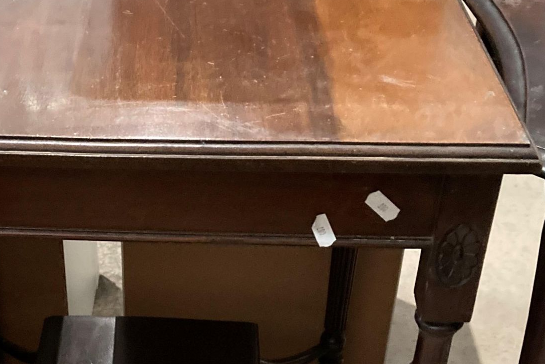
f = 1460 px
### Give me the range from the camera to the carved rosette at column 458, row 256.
roughly 117.2 cm

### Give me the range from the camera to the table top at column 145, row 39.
roughly 127.3 cm

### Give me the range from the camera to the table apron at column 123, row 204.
roughly 118.3 cm

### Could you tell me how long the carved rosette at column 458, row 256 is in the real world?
roughly 5.2 cm

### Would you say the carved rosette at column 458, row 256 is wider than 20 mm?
yes

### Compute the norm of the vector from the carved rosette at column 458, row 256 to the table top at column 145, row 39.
roughly 33.3 cm

